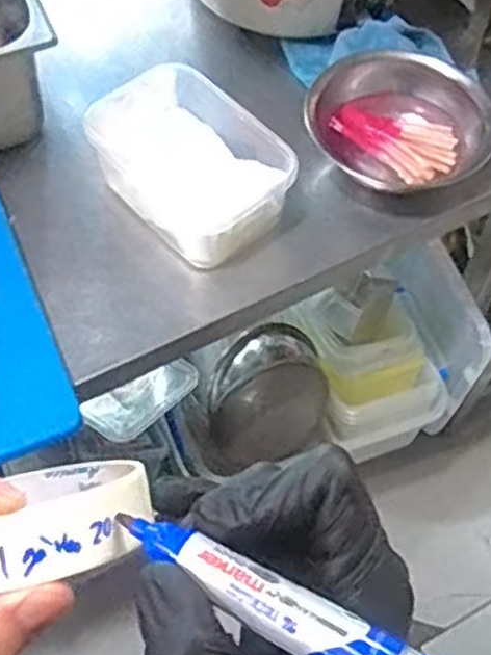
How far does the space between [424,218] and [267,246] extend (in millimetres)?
169

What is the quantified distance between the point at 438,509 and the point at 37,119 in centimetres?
103.6

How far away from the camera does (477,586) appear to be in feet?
4.801

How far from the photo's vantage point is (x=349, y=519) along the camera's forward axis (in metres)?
0.244

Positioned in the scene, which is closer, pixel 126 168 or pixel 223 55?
pixel 126 168

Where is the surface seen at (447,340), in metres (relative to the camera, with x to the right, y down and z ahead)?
(0.316, 0.020, 1.289)

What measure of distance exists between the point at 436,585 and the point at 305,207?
0.846m

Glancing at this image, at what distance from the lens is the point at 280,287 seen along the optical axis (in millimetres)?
832

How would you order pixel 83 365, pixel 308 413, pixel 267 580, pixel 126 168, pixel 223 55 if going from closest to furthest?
pixel 267 580, pixel 83 365, pixel 126 168, pixel 223 55, pixel 308 413

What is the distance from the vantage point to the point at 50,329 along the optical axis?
0.779 meters

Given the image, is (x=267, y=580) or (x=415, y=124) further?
(x=415, y=124)

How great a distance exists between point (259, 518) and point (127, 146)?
659 millimetres

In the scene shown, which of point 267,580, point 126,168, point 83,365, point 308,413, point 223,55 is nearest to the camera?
point 267,580

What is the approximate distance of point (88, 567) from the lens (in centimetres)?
25.6

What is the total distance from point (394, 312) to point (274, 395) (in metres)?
0.316

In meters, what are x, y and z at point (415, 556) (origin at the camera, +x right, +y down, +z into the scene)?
(0.301, 0.407, 1.456)

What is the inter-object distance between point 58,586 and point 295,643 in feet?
0.246

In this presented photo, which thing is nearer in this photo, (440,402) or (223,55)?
(223,55)

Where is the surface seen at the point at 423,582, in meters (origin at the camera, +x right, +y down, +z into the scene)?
(0.311, 0.446, 1.433)

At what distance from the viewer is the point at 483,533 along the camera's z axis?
4.971 feet

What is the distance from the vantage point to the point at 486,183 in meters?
0.903

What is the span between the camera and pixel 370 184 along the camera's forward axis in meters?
0.865

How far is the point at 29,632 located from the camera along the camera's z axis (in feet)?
0.820
